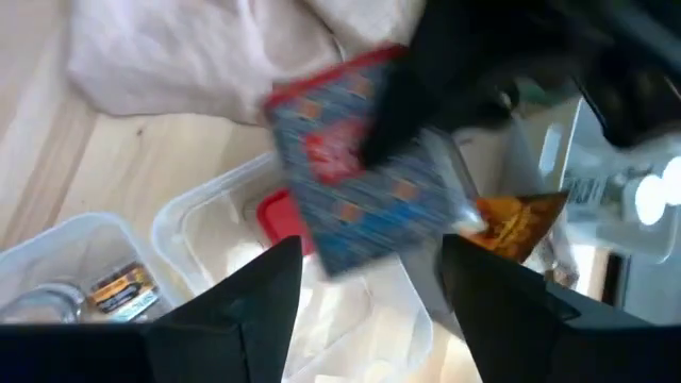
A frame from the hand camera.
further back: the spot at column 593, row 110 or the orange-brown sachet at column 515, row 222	The orange-brown sachet at column 515, row 222.
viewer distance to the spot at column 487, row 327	3.1 in.
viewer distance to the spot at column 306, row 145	5.3 in.
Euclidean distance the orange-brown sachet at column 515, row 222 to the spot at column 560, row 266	3.0 in.
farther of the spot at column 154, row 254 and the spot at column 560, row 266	The spot at column 560, row 266.
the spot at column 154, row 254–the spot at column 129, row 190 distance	2.1 in.
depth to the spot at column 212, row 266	11.2 in.
